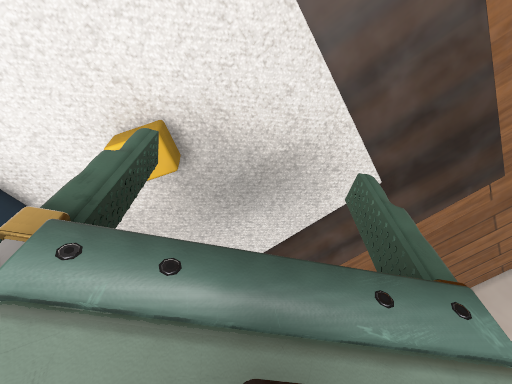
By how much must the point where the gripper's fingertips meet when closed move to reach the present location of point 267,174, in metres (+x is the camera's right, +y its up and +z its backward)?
(0.010, 0.003, -0.110)

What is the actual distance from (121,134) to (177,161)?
48 millimetres

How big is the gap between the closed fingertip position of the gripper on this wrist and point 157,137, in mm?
56

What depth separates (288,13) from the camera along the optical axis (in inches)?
7.55

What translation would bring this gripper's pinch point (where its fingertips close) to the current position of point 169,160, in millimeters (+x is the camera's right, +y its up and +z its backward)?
(-69, 11, -56)

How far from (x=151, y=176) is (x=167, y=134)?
0.036m

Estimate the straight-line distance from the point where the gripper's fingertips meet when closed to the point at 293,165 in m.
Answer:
0.115

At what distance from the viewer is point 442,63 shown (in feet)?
0.769

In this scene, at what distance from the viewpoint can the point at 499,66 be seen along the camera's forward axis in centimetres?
103.3

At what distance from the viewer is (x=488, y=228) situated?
5.129 feet

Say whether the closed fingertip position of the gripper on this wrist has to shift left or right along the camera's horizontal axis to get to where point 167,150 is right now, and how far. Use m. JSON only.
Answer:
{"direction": "left", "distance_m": 0.069}

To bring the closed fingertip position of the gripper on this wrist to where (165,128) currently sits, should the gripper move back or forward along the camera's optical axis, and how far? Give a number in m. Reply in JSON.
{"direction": "forward", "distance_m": 0.063}

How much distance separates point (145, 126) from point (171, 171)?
0.041m

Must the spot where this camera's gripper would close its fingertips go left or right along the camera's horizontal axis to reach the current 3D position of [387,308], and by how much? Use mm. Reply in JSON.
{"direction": "right", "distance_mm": 29}

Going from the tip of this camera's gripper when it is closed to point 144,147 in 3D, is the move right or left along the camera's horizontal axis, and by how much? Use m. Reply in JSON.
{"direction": "left", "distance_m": 0.053}

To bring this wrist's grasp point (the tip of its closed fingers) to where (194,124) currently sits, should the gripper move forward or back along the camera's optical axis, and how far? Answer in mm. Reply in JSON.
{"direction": "forward", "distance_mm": 73}

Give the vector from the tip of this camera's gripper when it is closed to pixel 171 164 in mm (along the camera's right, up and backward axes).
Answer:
(-68, 8, -58)

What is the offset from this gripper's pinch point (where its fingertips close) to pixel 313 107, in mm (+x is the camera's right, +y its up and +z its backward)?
(48, 59, -80)

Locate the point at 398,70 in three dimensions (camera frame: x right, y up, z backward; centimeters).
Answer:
(12.3, 10.5, -23.2)

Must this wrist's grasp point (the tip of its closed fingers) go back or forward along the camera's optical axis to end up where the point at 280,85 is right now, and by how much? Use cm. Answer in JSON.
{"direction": "forward", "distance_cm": 6.6}
